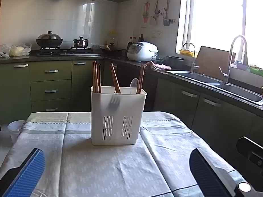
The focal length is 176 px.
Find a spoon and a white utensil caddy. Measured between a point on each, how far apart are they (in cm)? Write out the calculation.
Spoon: pixel (134, 85), depth ≈ 49.9 cm
White utensil caddy: pixel (118, 114), depth ≈ 45.9 cm
Difference in the image plane ≈ 9.4 cm
Depth difference = 49.9 - 45.9 = 4.0 cm
Distance = √(difference in the image plane² + depth difference²) = √(9.4² + 4.0²) = 10.2 cm
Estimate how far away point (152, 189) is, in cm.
34.2
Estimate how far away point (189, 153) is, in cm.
47.5
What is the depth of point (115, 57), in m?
1.999
